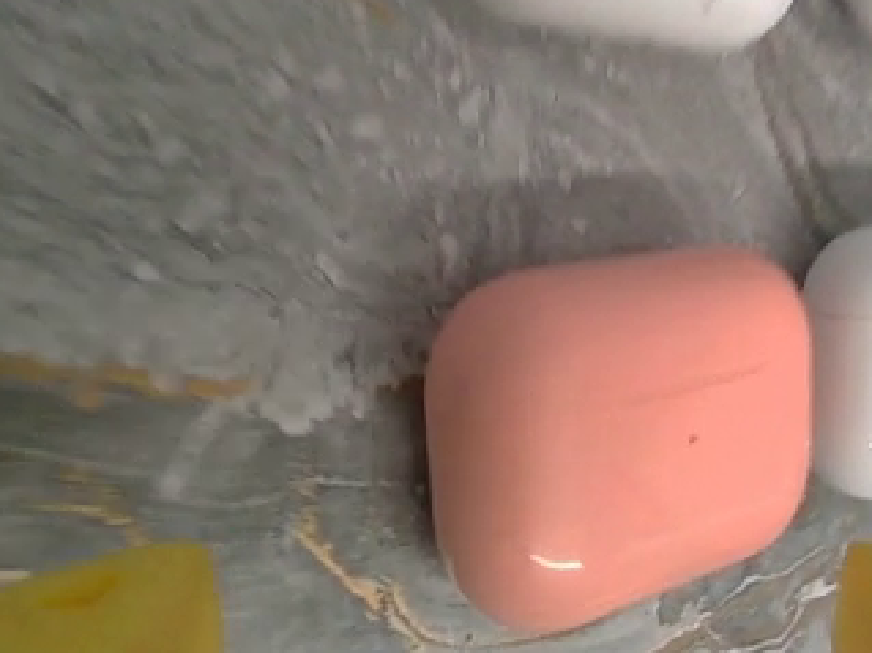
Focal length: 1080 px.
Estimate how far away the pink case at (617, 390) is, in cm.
13.6
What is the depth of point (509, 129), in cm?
14.4
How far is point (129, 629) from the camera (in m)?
0.074
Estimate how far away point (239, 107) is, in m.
0.122
